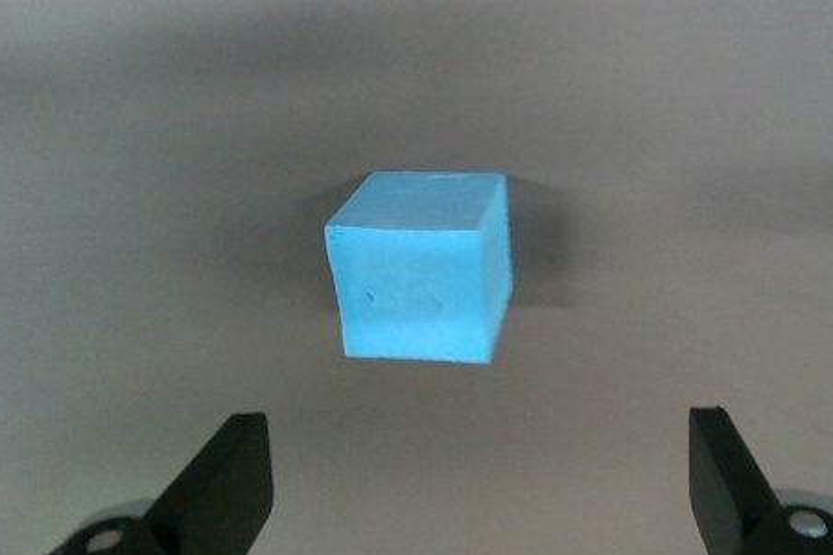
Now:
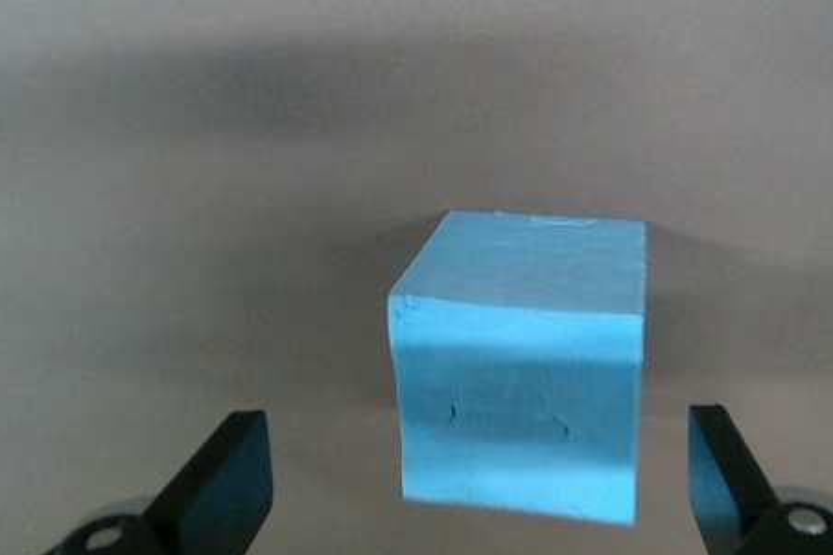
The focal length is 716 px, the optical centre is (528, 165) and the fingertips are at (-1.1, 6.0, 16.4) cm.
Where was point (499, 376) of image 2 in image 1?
[398, 274]
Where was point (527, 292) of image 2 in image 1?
[416, 220]
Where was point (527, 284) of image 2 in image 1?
[417, 216]
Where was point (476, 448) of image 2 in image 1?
[386, 320]
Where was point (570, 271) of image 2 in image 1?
[446, 207]
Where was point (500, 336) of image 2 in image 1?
[399, 248]
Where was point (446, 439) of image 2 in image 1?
[367, 315]
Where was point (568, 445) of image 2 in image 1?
[444, 315]
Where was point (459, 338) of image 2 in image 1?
[372, 251]
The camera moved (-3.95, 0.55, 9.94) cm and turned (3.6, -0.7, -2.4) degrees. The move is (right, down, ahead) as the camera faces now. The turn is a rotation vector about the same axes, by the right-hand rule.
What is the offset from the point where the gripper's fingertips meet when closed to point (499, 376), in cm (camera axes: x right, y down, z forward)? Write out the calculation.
Match in image 1: (398, 274)
Lens distortion: small
Without the rotation = (398, 274) rotated by (-3.6, 0.7, 2.4) degrees = (400, 315)
Parallax in x = 400 - 499 = -99 px
Pixels from centre = 400 - 528 = -128 px
Depth = (focal length · move right - pixels from centre · move ahead) / parallax = (716 · (-3.95) - (-128) · 9.94) / (-99) = (-2828.2 - (-1272.32)) / (-99) = -1555.88 / (-99) = 15.7 cm
Right of the camera = (x - centre x) · depth / focal length = (499 - 528) · 15.7 / 716 = -0.6 cm
Down from the camera = (y - centre y) · depth / focal length = (376 - 165) · 15.7 / 716 = 4.6 cm
Offset = (right, down, depth) - fingertips = (-0.6, 4.6, 15.7) - (-1.1, 6.0, 16.4) = (0.5, -1.4, -0.7) cm
Between the fingers? maybe
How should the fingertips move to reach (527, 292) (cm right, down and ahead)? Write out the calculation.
Match in image 1: (416, 220)
Lens distortion: small
Without the rotation = (416, 220) rotated by (-3.6, 0.7, 2.4) degrees = (421, 261)
Parallax in x = 421 - 527 = -106 px
Pixels from centre = 421 - 528 = -107 px
Depth = (focal length · move right - pixels from centre · move ahead) / parallax = (716 · (-3.95) - (-107) · 9.94) / (-106) = (-2828.2 - (-1063.58)) / (-106) = -1764.62 / (-106) = 16.6 cm
Right of the camera = (x - centre x) · depth / focal length = (527 - 528) · 16.6 / 716 = 0.0 cm
Down from the camera = (y - centre y) · depth / focal length = (292 - 165) · 16.6 / 716 = 2.9 cm
Offset = (right, down, depth) - fingertips = (0.0, 2.9, 16.6) - (-1.1, 6.0, 16.4) = (1.1, -3.1, 0.2) cm
Between the fingers? no
